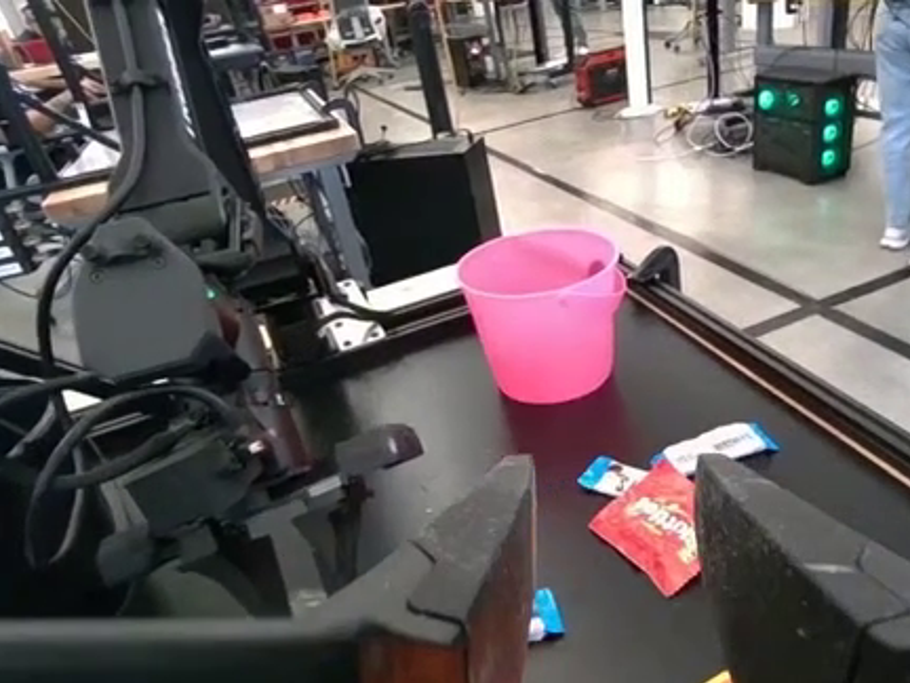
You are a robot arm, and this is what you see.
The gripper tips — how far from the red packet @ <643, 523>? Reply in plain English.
The straight-line distance between the gripper tips and the red packet @ <643, 523> is 36.6 cm.

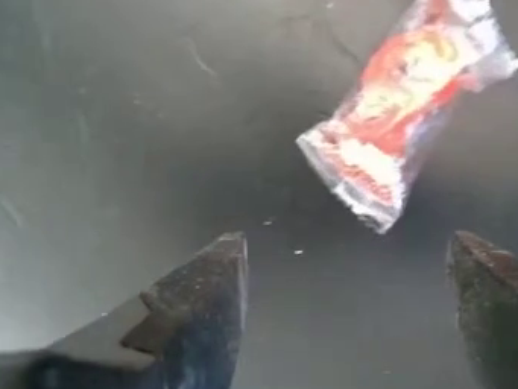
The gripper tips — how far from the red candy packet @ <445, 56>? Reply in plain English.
The straight-line distance between the gripper tips and the red candy packet @ <445, 56> is 6.6 cm.

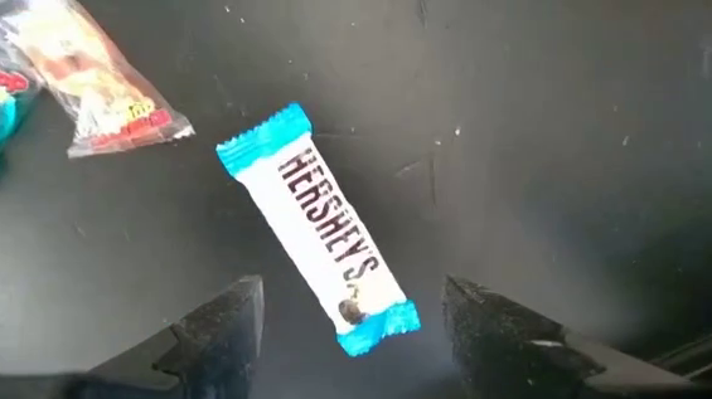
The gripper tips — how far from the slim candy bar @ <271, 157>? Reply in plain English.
The straight-line distance between the gripper tips and the slim candy bar @ <271, 157> is 6.1 cm.

